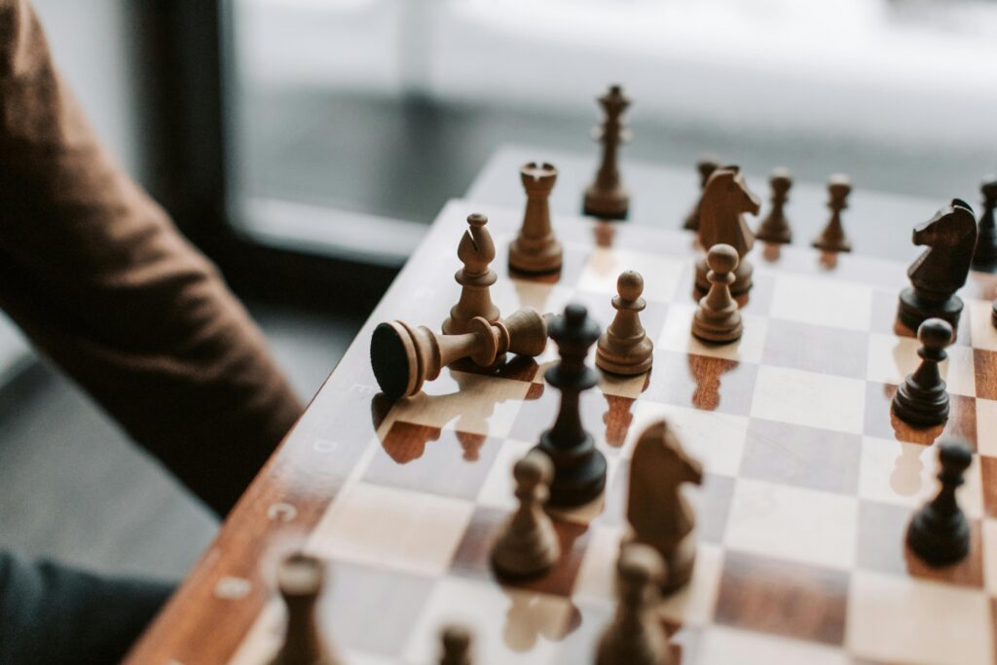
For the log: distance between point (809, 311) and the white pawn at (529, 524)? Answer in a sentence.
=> They're about 9.6 inches apart.
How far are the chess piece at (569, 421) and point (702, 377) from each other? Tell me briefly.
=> ~4.1 inches
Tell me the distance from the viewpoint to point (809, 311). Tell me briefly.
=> 32.5 inches or so.
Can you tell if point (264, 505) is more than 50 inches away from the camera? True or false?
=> false
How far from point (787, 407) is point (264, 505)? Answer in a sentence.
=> It's about 8.7 inches.
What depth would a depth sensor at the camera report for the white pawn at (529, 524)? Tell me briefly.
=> Estimated at 25.0 inches.
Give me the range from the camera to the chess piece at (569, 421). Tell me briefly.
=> Depth: 26.8 inches.
